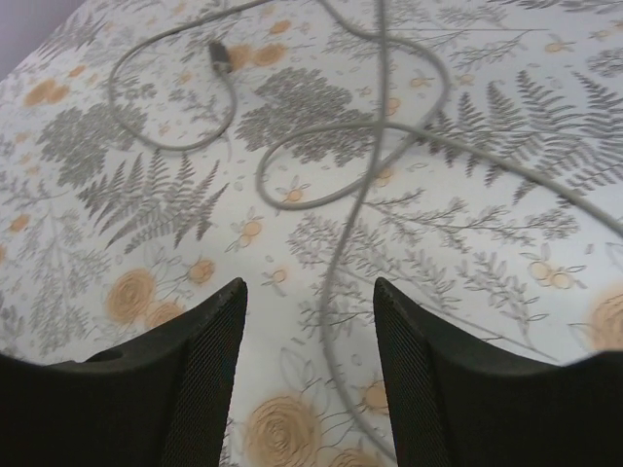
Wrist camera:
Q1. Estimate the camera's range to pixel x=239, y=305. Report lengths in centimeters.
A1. 13 cm

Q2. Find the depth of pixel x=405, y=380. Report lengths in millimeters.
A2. 96 mm

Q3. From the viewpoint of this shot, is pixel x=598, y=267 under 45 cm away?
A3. yes

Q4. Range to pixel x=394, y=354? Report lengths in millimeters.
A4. 109 mm

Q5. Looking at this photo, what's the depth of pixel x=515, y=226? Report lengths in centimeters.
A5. 20 cm

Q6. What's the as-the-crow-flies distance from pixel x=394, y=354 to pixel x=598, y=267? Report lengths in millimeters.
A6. 134 mm

